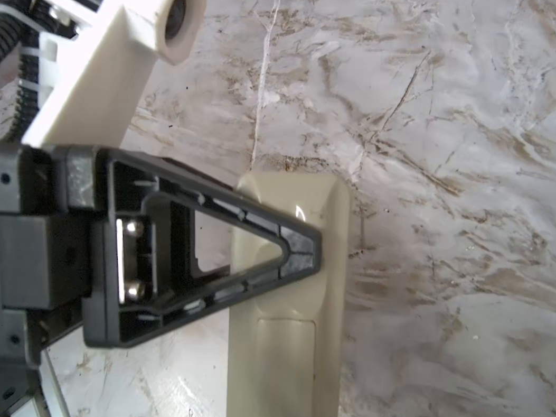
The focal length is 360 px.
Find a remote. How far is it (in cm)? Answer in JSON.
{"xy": [285, 388], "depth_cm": 14.7}
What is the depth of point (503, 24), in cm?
32.5
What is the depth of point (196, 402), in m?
0.26
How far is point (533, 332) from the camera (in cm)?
23.2
